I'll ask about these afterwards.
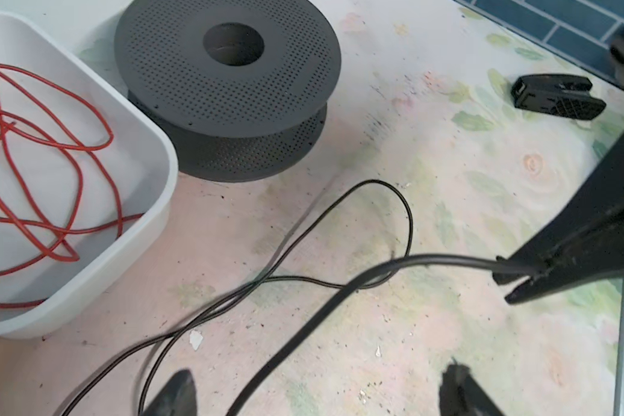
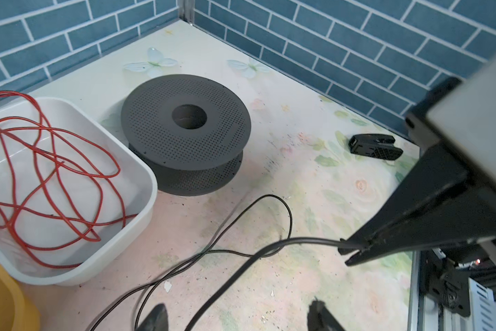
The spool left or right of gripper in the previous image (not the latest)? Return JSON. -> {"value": "left"}
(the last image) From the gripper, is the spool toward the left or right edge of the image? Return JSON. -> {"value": "left"}
